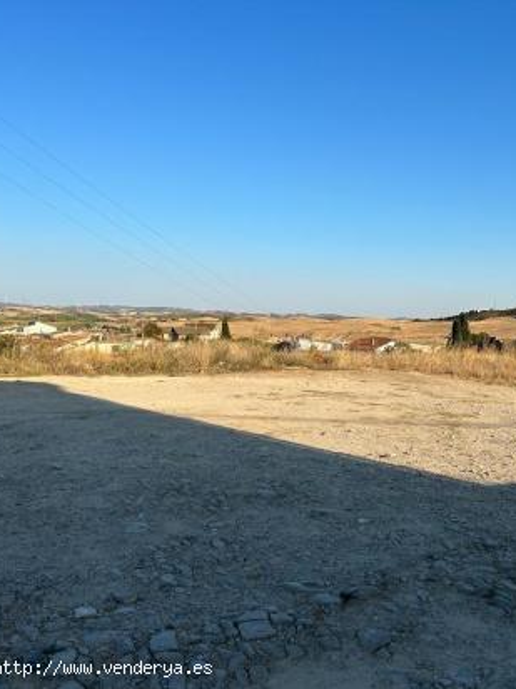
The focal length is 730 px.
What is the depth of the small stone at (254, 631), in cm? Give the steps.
Endpoints: (239, 632), (273, 627)
Actual span ≈ 15.7 cm
Span in pixels = √((273 - 239)² + (632 - 627)²) = 34 px
Depth = focal length · actual span / span in pixels = 730 · 15.7 / 34 = 337.1 cm
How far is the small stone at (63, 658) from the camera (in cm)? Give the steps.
Endpoints: (50, 661), (77, 653)
Actual span ≈ 11.4 cm
Span in pixels = √((77 - 50)² + (661 - 653)²) = 28 px
Depth = focal length · actual span / span in pixels = 730 · 11.4 / 28 = 297.2 cm
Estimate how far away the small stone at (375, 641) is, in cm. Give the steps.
Endpoints: (357, 639), (392, 639)
Actual span ≈ 15.8 cm
Span in pixels = 392 - 357 = 35 px
Depth = focal length · actual span / span in pixels = 730 · 15.8 / 35 = 329.5 cm
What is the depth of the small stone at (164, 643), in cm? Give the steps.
Endpoints: (149, 642), (178, 642)
Actual span ≈ 12.6 cm
Span in pixels = 178 - 149 = 29 px
Depth = focal length · actual span / span in pixels = 730 · 12.6 / 29 = 317.2 cm
